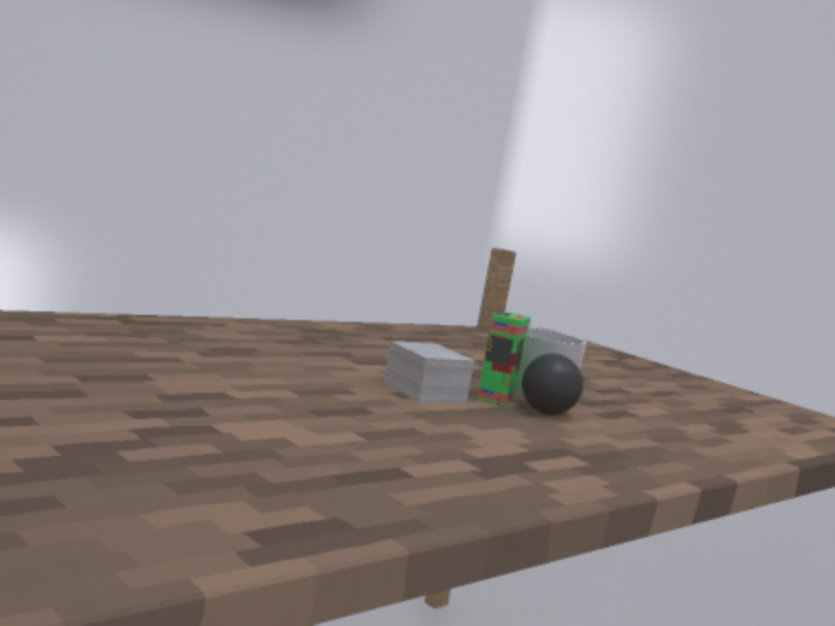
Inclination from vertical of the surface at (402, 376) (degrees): 0
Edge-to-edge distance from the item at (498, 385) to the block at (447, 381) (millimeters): 20
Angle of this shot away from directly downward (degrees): 82
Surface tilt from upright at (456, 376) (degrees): 0
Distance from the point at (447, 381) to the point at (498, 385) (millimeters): 56
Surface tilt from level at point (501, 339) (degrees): 90
